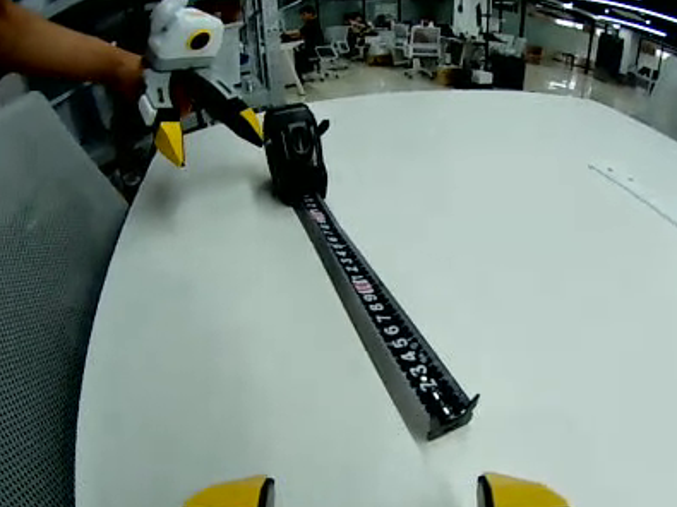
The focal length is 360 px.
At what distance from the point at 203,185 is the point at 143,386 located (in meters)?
0.276

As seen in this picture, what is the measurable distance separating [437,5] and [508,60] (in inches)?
76.95

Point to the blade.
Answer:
(372,307)

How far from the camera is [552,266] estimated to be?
0.238 metres

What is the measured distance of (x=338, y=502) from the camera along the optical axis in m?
0.128

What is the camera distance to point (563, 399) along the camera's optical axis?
0.151 metres

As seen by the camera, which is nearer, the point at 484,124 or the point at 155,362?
the point at 155,362

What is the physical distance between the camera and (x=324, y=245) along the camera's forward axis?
268mm

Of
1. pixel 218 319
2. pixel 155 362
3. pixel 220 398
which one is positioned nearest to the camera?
pixel 220 398

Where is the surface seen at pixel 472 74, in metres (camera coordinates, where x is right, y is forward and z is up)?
(1.640, 4.102, 2.405)

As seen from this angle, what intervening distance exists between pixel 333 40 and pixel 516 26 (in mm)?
2972

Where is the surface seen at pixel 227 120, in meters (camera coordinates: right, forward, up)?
(-0.122, 0.363, 0.146)

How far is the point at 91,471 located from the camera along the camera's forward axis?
0.139 m

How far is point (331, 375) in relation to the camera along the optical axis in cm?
18.3

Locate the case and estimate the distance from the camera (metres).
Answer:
(292,155), 0.317 metres

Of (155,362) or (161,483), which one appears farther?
(155,362)

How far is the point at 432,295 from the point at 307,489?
14.0cm

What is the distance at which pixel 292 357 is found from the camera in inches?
7.71

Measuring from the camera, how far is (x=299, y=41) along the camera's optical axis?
4.115 m
